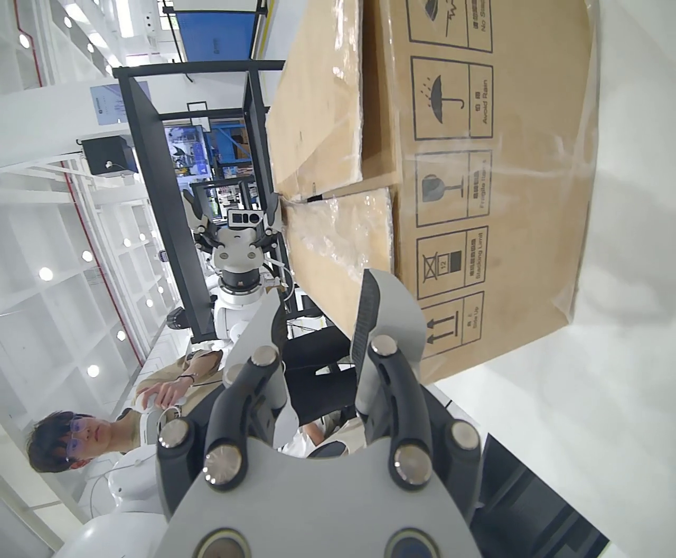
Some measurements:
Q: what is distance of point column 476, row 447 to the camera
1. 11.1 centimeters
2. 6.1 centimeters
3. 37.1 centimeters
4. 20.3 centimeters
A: 2
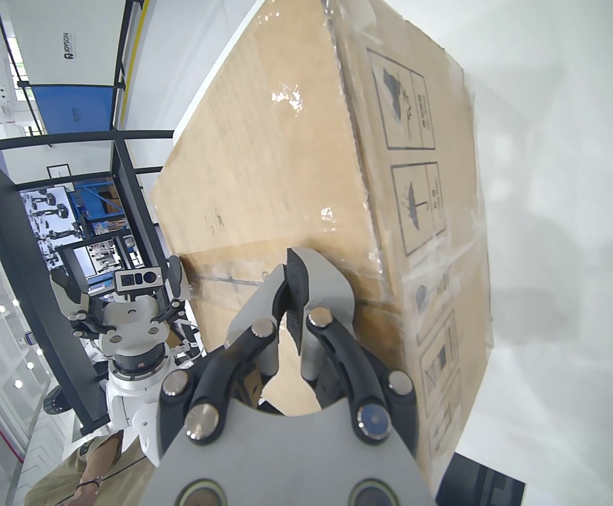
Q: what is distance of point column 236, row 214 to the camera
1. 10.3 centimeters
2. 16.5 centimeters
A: 2
